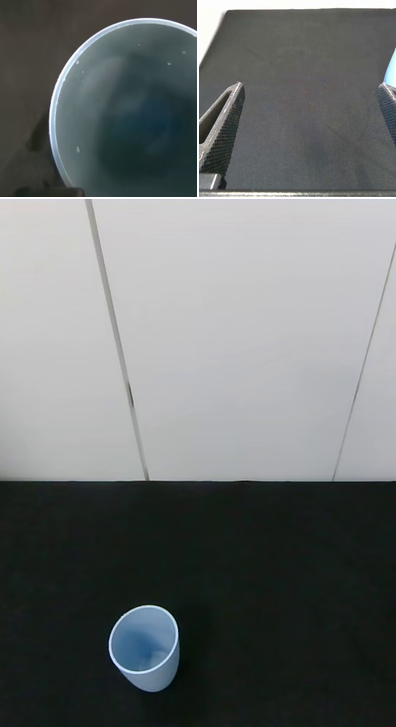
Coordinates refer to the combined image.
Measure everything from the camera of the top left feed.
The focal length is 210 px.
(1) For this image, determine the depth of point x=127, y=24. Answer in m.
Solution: 0.078
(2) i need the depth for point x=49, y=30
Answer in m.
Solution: 0.232
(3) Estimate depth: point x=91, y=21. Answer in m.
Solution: 0.254
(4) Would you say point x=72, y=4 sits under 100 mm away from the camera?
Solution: no
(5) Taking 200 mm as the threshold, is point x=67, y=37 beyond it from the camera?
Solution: yes
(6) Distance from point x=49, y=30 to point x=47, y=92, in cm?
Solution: 7.6
